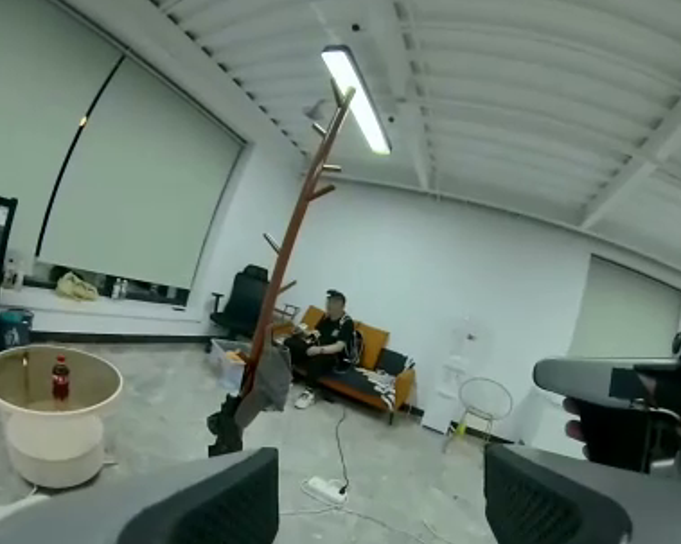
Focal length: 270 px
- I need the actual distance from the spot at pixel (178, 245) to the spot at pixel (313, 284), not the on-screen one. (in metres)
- 1.77 metres
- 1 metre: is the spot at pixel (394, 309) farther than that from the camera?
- Yes
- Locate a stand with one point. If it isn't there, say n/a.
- (283, 264)
